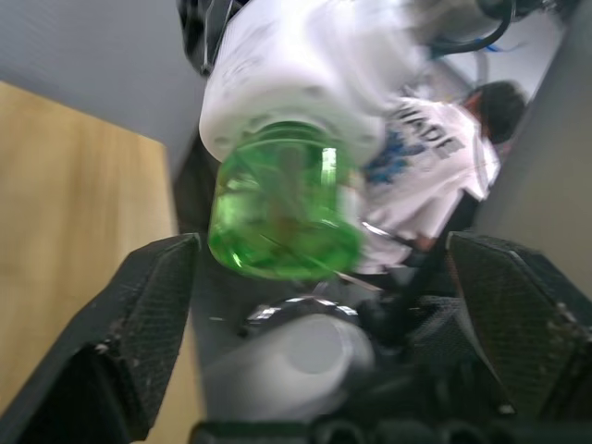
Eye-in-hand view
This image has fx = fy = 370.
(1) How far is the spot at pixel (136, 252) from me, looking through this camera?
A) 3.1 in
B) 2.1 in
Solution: A) 3.1 in
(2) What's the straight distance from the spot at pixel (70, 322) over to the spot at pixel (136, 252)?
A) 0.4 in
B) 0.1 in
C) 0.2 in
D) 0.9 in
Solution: D) 0.9 in
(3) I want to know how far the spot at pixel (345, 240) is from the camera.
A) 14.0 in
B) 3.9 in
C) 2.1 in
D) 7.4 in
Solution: B) 3.9 in
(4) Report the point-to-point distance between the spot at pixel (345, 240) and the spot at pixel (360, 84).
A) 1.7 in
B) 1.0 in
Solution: A) 1.7 in
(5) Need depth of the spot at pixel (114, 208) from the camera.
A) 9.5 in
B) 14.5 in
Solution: B) 14.5 in
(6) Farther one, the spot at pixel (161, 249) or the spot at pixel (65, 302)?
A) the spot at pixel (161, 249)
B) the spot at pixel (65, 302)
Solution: B) the spot at pixel (65, 302)
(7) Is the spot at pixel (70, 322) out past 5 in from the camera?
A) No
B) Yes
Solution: A) No
